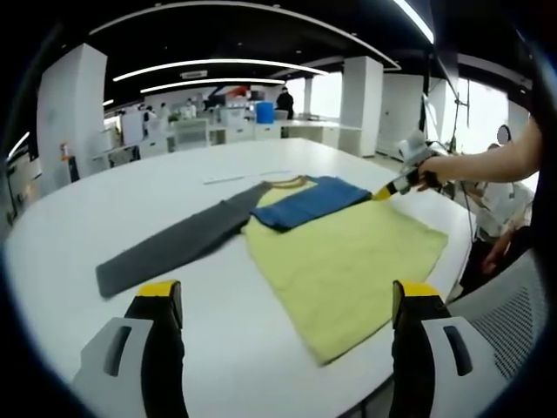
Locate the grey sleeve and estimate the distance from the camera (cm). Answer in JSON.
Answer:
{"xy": [174, 244], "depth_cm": 26.5}

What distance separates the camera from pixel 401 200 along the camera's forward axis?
45.5cm

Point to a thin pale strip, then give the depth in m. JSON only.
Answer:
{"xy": [244, 178], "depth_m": 0.546}

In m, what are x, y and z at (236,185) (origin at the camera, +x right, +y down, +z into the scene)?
(-0.138, -0.051, 0.493)

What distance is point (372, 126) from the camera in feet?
13.121

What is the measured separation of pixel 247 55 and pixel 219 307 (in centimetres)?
574.7

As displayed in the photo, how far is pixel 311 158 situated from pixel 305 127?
2.740 m

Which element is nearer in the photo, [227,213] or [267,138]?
[227,213]

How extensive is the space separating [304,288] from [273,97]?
23.575 ft

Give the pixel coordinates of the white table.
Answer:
[104,209]

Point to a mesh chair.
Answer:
(513, 322)

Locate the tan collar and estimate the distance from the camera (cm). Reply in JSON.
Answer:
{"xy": [291, 183], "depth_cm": 50.5}

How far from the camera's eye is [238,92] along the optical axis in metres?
5.344

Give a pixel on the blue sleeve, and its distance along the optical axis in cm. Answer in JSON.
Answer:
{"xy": [315, 202], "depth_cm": 40.8}

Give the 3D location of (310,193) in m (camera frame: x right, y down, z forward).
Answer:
(0.057, -0.026, 0.444)

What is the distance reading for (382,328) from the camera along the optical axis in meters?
0.159

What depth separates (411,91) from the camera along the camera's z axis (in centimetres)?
336.0

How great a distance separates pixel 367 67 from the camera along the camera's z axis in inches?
126.75

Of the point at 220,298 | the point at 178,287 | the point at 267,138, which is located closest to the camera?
the point at 178,287

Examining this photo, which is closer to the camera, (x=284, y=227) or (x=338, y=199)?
(x=284, y=227)

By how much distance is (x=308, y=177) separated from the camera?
550 millimetres

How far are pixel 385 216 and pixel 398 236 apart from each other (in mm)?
75

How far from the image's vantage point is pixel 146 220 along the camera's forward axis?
31.9 cm
